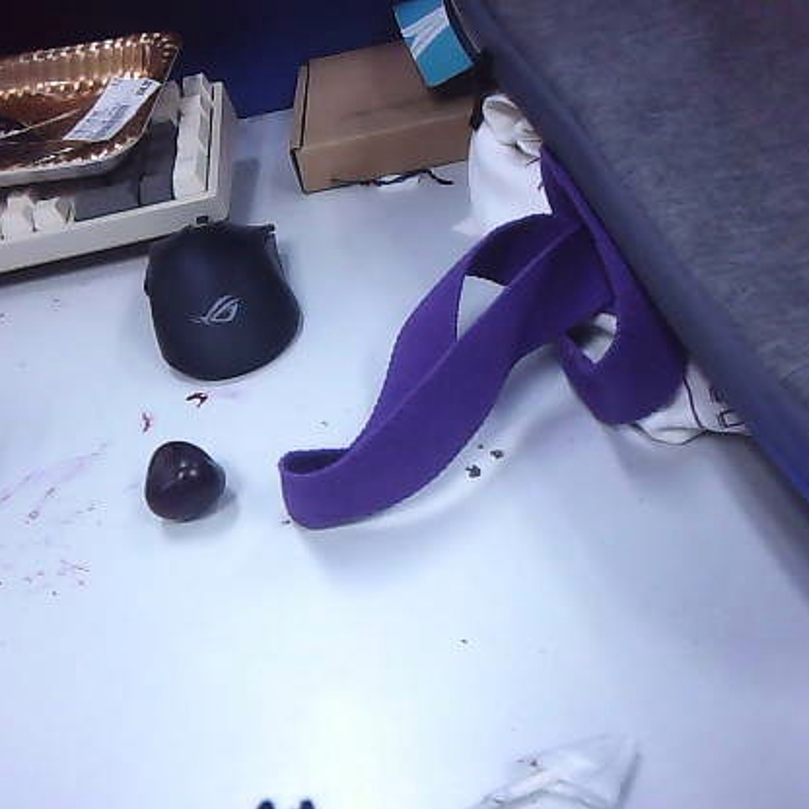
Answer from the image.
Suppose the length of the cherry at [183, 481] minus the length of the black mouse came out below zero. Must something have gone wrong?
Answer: No.
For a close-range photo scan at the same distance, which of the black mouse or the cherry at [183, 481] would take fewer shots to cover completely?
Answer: The cherry.
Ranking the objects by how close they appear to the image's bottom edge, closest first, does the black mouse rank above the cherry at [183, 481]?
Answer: No.
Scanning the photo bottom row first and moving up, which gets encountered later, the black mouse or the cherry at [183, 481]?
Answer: The black mouse.
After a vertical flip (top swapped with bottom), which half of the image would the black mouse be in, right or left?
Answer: Left.
